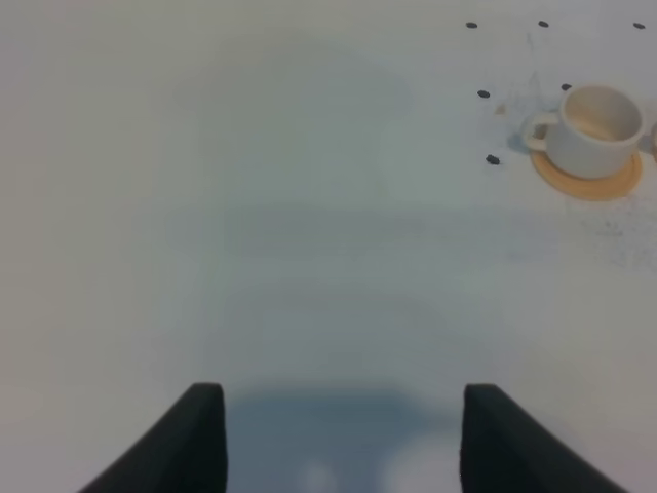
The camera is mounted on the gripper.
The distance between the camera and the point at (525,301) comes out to 34.0 cm.
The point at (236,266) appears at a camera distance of 35.4 cm.
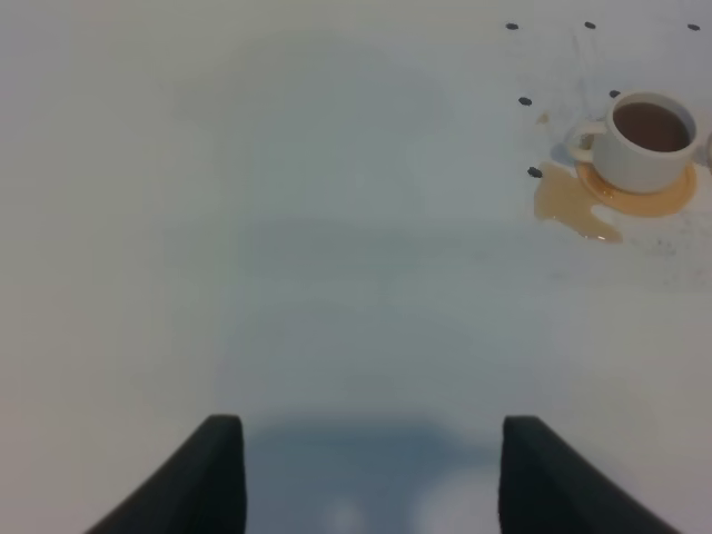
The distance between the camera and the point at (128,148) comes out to 41.4 cm.
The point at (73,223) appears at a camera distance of 37.9 cm.
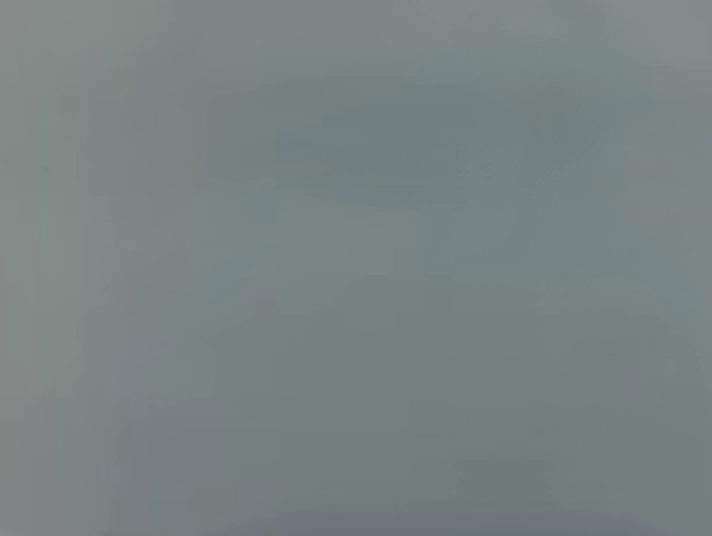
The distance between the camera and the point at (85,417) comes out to 33.3 cm.
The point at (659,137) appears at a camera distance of 36.4 cm.
